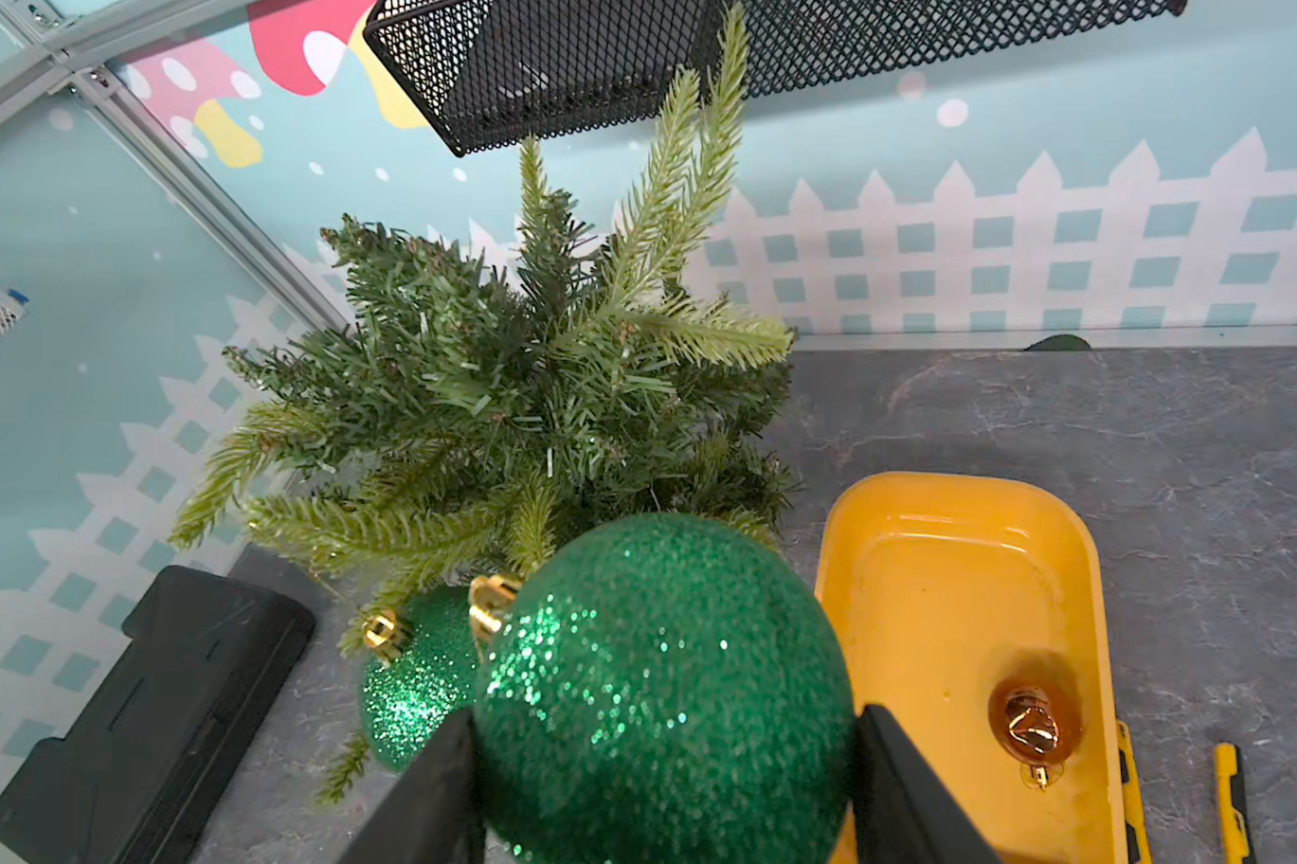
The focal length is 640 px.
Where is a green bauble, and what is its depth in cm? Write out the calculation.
Pixel: (666, 695)
Endpoints: (482, 758), (852, 721)
Size in the image = √((852 - 482)² + (758 - 721)²) = 372 px
Actual size ≈ 4.7 cm
Depth = focal length · actual size / size in the image = 640 · 4.7 / 372 = 8.1 cm
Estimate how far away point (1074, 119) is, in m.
0.449
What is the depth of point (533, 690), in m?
0.080
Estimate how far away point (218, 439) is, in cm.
78.6
